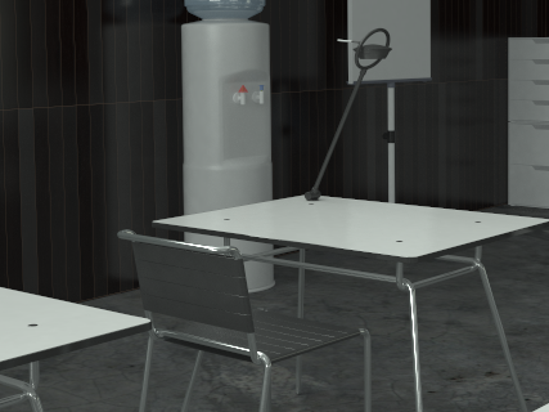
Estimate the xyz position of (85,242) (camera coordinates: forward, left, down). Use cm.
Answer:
(516, 84, 16)

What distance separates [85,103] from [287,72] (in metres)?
1.38

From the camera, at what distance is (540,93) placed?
25.0 ft

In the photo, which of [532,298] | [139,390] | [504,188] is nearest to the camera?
[139,390]

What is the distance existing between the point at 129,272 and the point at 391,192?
5.28 ft

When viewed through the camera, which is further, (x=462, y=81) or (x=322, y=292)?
(x=462, y=81)

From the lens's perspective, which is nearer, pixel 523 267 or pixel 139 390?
pixel 139 390

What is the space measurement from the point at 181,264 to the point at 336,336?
0.46 m

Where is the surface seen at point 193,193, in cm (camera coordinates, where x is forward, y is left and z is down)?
(528, 37, -6)

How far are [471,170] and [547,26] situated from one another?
54.8 inches

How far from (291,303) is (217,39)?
4.01 feet

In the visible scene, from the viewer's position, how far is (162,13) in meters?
5.36

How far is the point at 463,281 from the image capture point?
18.0 feet

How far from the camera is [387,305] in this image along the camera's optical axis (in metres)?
5.03

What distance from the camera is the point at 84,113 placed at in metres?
5.07

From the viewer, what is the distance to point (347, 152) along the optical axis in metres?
6.55

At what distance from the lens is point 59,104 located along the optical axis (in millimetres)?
4960

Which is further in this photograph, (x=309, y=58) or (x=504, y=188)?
(x=504, y=188)

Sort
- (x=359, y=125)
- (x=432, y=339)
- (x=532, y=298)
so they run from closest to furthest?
(x=432, y=339)
(x=532, y=298)
(x=359, y=125)

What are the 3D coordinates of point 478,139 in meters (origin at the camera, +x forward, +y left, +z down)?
(7.63, -1.38, -0.44)

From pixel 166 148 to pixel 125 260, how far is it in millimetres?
565

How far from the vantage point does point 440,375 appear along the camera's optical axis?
158 inches

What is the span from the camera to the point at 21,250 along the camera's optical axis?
4897 millimetres
